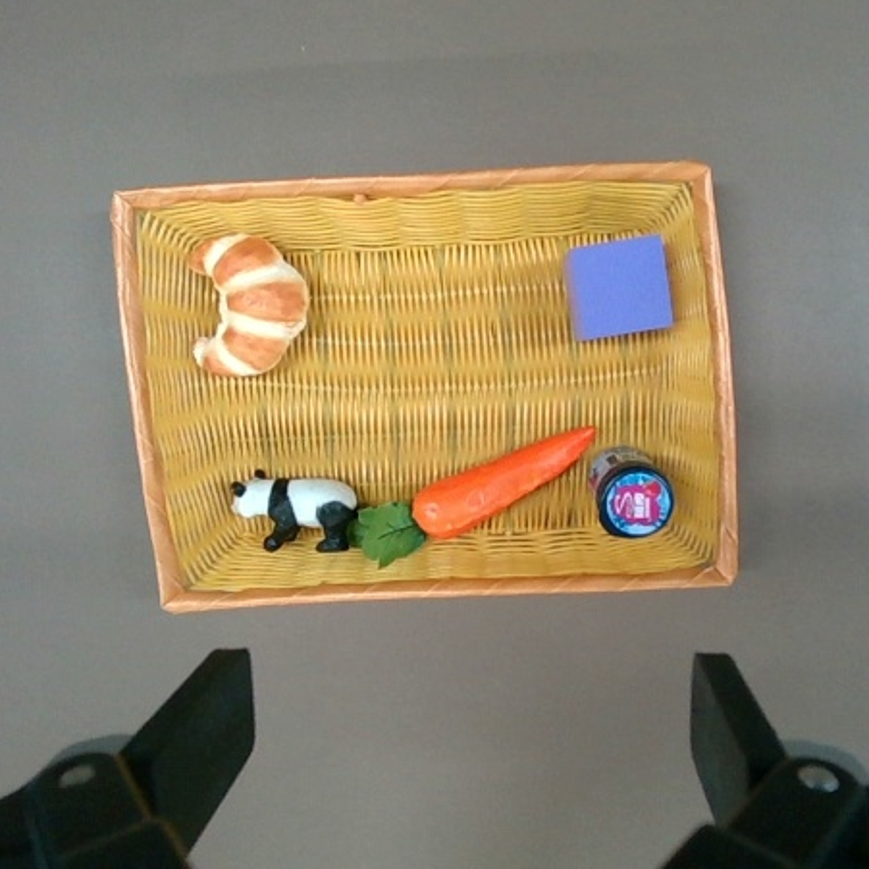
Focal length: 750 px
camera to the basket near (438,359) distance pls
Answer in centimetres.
I'd say 54.9 centimetres.
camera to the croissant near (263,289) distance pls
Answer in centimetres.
I'd say 49.5 centimetres.
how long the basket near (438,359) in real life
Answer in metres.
Roughly 0.394 metres at its longest.
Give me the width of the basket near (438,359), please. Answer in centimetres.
Close to 27.5 centimetres.
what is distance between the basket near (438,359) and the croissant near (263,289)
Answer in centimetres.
Straight line: 13.0 centimetres.
